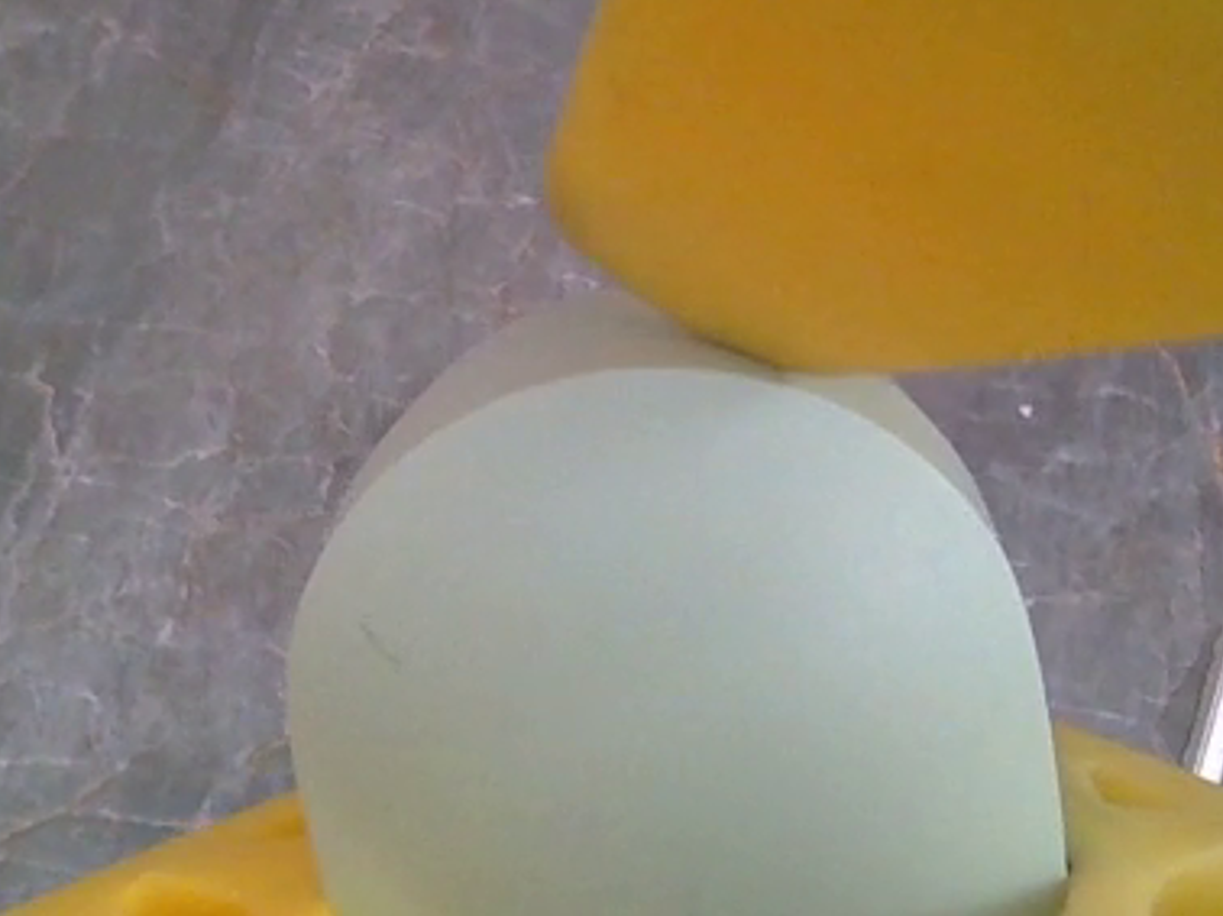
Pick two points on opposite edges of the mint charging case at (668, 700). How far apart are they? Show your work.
Real span ≈ 3.9 cm
Edge pixels: (289, 700), (1043, 700)
Span in the image = 1043 − 289 = 754 px
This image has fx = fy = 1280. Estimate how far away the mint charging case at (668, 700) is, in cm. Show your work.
Distance = focal length × real span ÷ span in the image = 1280 × 3.9 ÷ 754 = 6.6 cm
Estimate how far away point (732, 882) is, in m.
0.065
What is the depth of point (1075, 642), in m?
0.329
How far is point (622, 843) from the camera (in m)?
0.065
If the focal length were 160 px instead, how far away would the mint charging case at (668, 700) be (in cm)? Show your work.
Distance = focal length × real span ÷ span in the image = 160 × 3.9 ÷ 754 = 0.8 cm
